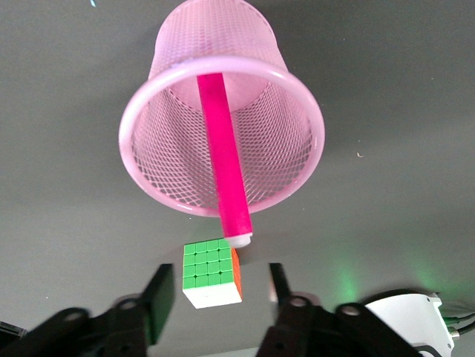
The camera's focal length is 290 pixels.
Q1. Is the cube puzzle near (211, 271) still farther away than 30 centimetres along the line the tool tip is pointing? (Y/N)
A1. N

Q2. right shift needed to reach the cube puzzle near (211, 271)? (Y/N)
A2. N

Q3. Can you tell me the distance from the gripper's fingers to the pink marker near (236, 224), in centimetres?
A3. 5

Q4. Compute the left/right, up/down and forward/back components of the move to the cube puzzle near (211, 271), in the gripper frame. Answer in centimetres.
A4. left: 2, down: 6, forward: 16

